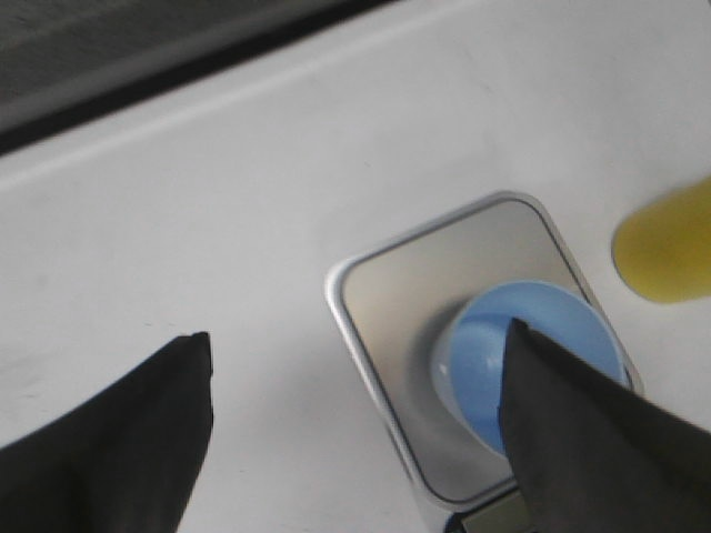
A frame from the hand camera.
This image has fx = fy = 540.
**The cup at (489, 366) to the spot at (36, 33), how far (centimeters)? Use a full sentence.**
The spot at (36, 33) lies at a distance from the cup at (489, 366) of about 26.4 centimeters.

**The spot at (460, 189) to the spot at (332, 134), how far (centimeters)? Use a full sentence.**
The spot at (332, 134) lies at a distance from the spot at (460, 189) of about 9.4 centimeters.

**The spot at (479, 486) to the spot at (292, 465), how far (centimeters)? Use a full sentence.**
The spot at (292, 465) lies at a distance from the spot at (479, 486) of about 10.6 centimeters.

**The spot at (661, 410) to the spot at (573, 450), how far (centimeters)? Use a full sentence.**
The spot at (573, 450) lies at a distance from the spot at (661, 410) of about 1.4 centimeters.

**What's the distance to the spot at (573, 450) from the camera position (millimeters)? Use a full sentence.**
The distance from the camera to the spot at (573, 450) is 84 millimeters.

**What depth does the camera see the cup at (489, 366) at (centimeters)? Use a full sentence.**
The camera sees the cup at (489, 366) at a depth of 24.8 centimeters.

